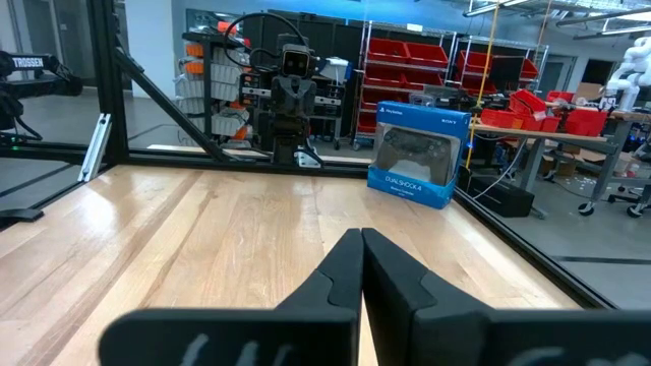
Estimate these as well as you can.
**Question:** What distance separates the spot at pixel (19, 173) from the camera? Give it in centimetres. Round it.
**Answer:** Depth: 64cm.

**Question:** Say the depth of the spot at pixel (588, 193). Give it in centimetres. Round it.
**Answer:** The camera is 336cm from the spot at pixel (588, 193).

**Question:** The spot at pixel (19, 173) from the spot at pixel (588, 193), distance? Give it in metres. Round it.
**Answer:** ~4.27m

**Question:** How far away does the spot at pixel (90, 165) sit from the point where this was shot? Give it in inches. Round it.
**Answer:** The depth is 24in.

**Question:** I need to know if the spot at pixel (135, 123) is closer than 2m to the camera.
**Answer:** no

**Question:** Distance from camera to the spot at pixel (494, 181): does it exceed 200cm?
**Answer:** yes

